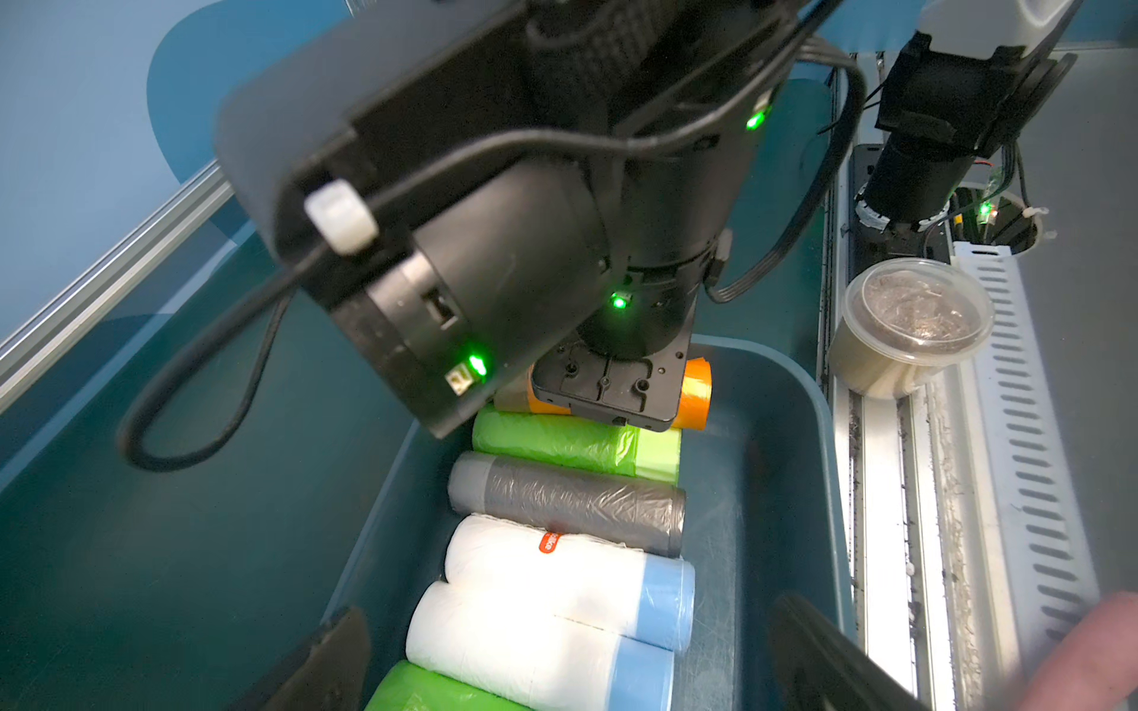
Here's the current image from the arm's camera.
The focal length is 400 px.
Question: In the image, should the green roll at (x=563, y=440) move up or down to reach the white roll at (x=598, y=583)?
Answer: down

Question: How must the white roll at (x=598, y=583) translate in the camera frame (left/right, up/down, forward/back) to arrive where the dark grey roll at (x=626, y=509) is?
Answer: right: 0.7 inches / up: 1.2 inches / forward: 0.8 inches

